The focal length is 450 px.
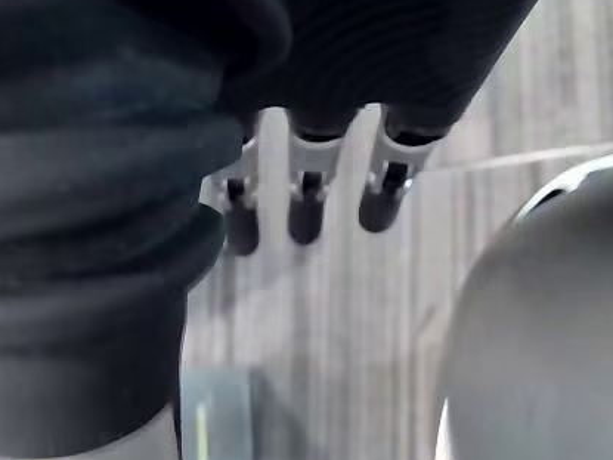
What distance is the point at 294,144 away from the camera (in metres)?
0.14

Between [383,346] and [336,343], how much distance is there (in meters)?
0.07

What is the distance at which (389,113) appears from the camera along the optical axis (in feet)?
0.39

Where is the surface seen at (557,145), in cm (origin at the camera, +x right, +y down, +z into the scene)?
(29.4, -9.7, 55.1)

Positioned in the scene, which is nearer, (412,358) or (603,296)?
(603,296)

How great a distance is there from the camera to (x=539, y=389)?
0.12 metres

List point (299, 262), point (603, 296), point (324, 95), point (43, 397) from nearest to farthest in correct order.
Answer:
point (43, 397) < point (324, 95) < point (603, 296) < point (299, 262)

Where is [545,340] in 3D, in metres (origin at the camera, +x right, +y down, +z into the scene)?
(0.069, 0.032, 0.128)

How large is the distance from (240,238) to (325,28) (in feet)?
0.30

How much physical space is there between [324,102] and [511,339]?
0.09 metres

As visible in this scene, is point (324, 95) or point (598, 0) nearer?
point (324, 95)

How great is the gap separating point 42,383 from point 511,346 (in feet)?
0.42

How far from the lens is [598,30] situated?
1.846 ft

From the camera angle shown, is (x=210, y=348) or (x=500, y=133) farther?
(x=210, y=348)

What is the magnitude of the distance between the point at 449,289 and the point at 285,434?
0.30 m

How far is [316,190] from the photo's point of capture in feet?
0.55

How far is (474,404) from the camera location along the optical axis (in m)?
0.14

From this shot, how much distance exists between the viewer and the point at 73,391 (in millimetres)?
60

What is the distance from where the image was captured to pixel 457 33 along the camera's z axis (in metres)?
0.09

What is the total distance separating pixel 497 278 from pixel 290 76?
102 millimetres

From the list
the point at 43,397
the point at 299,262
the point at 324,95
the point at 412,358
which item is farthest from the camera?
the point at 299,262

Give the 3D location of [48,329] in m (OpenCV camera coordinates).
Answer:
(-0.032, 0.012, 0.054)

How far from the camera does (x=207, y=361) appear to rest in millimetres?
675
